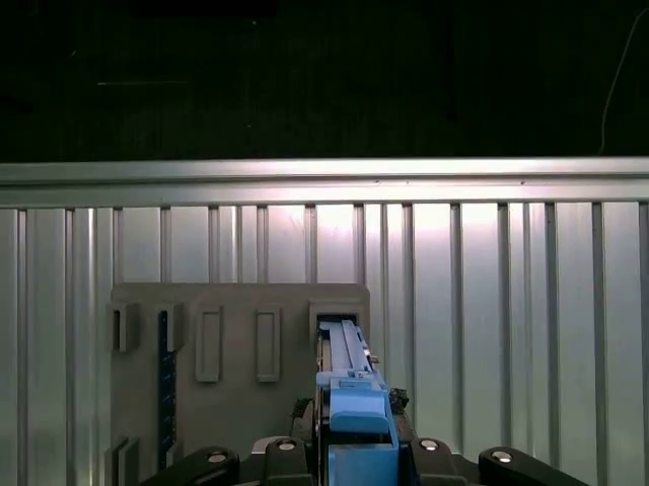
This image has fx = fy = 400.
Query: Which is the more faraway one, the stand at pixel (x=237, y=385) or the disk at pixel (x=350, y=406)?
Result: The stand.
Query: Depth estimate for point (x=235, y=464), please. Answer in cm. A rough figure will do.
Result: 11 centimeters.
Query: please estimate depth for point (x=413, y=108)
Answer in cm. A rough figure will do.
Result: 110 centimeters.
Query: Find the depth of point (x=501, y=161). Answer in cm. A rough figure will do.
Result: 33 centimeters.
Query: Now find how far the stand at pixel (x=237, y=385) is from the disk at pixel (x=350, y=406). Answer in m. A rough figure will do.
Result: 0.21 meters.
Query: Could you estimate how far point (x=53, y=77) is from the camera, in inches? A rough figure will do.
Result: 43 inches.
